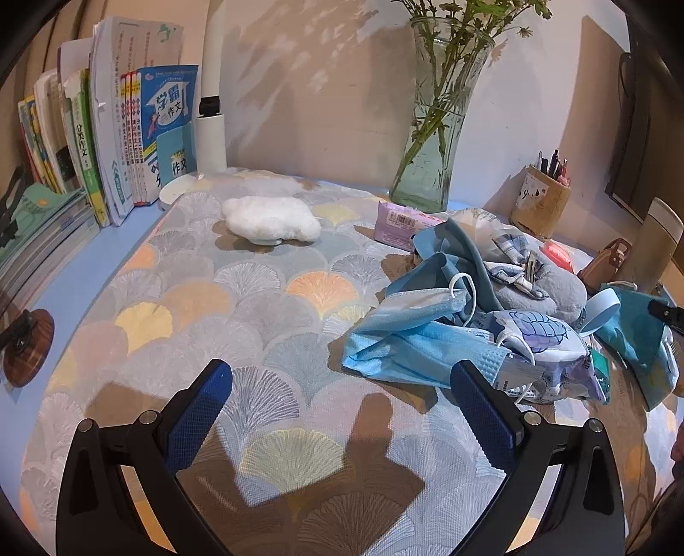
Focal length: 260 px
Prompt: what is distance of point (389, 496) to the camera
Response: Close to 10.0 centimetres.

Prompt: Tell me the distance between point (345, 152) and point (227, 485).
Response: The distance is about 44.1 centimetres.

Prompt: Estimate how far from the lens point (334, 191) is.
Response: Close to 36.3 centimetres.

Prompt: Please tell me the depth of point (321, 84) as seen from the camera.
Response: About 31.9 centimetres.

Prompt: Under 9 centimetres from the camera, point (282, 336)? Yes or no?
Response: no

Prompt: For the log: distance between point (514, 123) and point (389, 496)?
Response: Somewhere around 52.6 centimetres.

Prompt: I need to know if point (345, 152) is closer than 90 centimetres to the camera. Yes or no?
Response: yes

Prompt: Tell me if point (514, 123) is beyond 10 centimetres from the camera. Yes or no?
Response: yes

